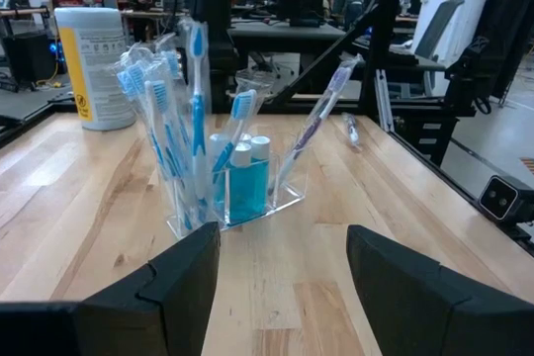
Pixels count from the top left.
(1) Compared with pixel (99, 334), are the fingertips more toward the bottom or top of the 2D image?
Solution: Top
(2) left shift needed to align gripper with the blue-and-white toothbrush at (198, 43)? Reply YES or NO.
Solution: YES
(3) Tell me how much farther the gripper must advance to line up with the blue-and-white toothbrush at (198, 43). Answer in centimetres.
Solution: Approximately 20.5 centimeters
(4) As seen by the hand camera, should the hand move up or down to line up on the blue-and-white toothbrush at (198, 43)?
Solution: Up
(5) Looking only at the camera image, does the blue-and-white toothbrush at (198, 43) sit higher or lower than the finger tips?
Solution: Higher
